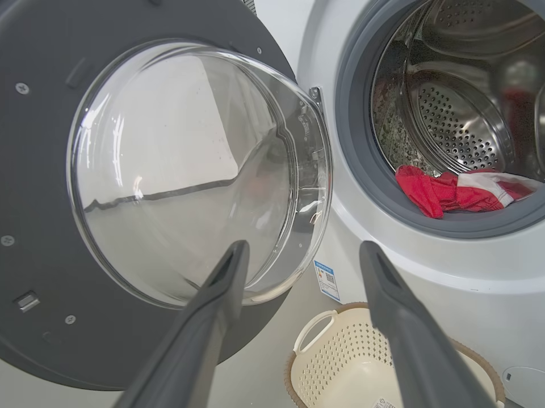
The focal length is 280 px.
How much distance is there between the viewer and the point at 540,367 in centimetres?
29.6

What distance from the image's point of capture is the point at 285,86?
11.83 inches

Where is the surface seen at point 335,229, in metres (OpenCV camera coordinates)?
(0.119, 0.048, 0.507)

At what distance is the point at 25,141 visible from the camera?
18.7 cm

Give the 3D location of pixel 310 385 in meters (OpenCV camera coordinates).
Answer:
(0.065, 0.306, 0.452)

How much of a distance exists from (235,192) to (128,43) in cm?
16.3

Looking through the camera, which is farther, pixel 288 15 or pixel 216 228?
pixel 288 15

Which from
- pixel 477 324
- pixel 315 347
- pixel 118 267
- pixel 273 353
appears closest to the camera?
pixel 118 267

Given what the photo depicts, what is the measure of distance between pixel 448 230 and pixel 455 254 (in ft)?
0.117

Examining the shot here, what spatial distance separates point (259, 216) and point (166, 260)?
0.117 metres

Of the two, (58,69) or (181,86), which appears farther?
(181,86)

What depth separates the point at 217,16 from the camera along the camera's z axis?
294 mm

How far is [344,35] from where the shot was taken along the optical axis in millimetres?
365

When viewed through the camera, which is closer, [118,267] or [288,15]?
[118,267]

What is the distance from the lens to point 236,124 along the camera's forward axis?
0.300m

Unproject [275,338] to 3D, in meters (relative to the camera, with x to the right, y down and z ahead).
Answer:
(0.009, 0.305, 0.623)

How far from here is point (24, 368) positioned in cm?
19.2

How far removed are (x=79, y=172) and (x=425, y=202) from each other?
0.411 m

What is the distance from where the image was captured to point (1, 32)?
173 millimetres

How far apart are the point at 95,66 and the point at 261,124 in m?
0.163

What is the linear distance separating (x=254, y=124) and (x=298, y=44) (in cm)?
18.5

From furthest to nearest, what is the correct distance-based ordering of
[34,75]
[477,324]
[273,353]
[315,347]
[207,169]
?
[273,353], [315,347], [477,324], [207,169], [34,75]

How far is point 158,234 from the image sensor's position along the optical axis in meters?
0.255
